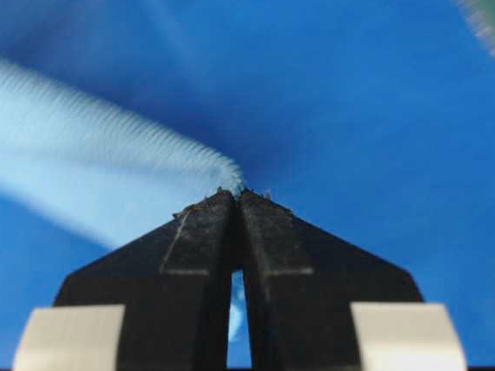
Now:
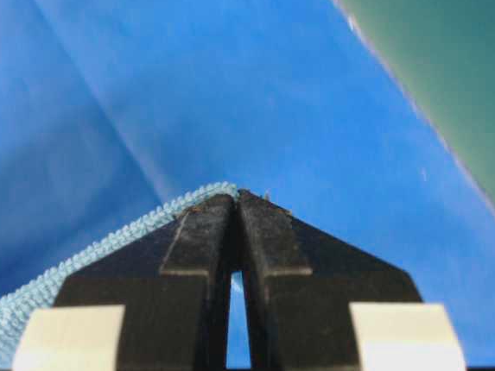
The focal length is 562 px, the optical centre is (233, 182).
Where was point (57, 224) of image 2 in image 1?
hidden
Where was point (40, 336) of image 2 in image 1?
on the gripper
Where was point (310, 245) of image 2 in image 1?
on the gripper
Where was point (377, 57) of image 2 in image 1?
out of view
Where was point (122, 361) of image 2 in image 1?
on the gripper
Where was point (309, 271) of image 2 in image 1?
on the gripper
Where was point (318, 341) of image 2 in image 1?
on the gripper
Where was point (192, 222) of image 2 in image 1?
on the gripper
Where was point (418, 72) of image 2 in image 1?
out of view
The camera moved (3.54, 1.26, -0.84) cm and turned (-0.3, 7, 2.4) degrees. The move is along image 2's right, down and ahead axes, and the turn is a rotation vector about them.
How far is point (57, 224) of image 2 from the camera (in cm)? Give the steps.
Same point in image 1: hidden, so can't triangulate
Depth ≈ 31.9 cm
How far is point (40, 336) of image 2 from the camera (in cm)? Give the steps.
Same point in image 1: it moves with the camera, so can't triangulate
Depth ≈ 7.8 cm
